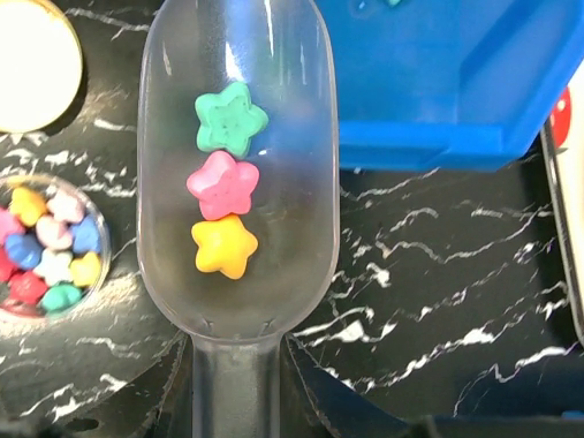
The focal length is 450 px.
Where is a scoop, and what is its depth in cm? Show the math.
Position in the image: (206, 45)
Opposite edges: (143, 276), (331, 276)
Size in the image = 331 - 143 = 188 px
Real size ~ 5.2 cm
Distance from the camera = focal length * real size / size in the image = 450 * 5.2 / 188 = 12.4 cm
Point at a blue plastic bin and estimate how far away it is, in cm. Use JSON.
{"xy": [470, 114], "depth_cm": 25.7}
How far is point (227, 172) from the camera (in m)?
0.117
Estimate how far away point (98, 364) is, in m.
0.314
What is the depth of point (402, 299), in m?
0.350
